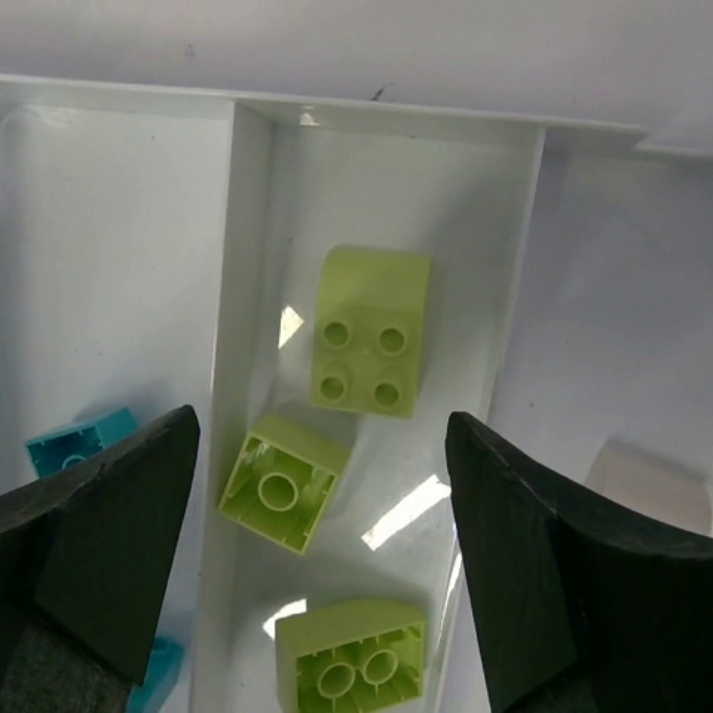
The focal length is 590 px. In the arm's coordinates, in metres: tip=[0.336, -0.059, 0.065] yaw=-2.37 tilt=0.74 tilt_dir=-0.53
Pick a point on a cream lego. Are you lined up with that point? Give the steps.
Cream lego: pixel (648, 483)
Spot straight below the gripper: (342, 402)
Gap right in the picture ~ 0.089 m
Gap up in the picture ~ -0.024 m
Picture right, in the arm's axes = (cos(yaw), sin(yaw)) = (cos(-2.37), sin(-2.37)) = (-0.717, -0.697)
Picture up, in the arm's axes = (-sin(yaw), cos(yaw)) = (0.697, -0.717)
Move = gap right * picture right + gap up * picture up = 0.089 * (-0.717, -0.697) + (-0.024) * (0.697, -0.717) = (-0.081, -0.045) m
Goal = tip + move = (0.336, -0.059) + (-0.081, -0.045) = (0.255, -0.104) m
Length of the move = sqrt((-0.081)**2 + (-0.045)**2) = 0.093 m
Lined up (within 0.02 m)? 0.093 >= 0.02, so no
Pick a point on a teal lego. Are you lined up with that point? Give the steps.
Teal lego: pixel (83, 443)
Spot straight below the gripper: (342, 402)
Gap right in the picture ~ -0.091 m
Gap up in the picture ~ -0.020 m
Picture right, in the arm's axes = (cos(yaw), sin(yaw)) = (cos(-2.37), sin(-2.37)) = (-0.717, -0.697)
Picture up, in the arm's axes = (-sin(yaw), cos(yaw)) = (0.697, -0.717)
Move = gap right * picture right + gap up * picture up = -0.091 * (-0.717, -0.697) + (-0.020) * (0.697, -0.717) = (0.051, 0.078) m
Goal = tip + move = (0.336, -0.059) + (0.051, 0.078) = (0.387, 0.019) m
Length of the move = sqrt(0.051**2 + 0.078**2) = 0.093 m
Lined up (within 0.02 m)? 0.093 >= 0.02, so no
